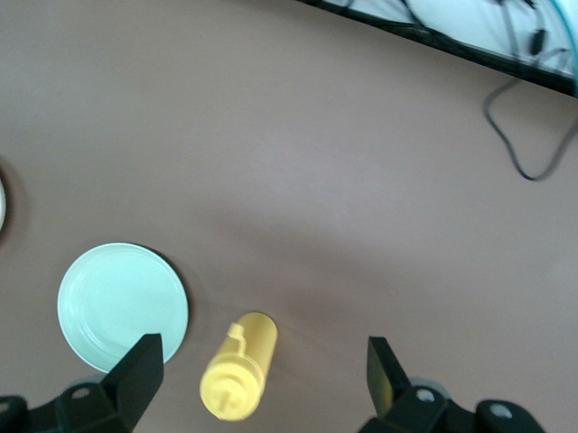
- left/right shift for the mint green plate at (121, 293) (cm): left 24.2
- camera range to the mint green plate at (121, 293) (cm): 52.5
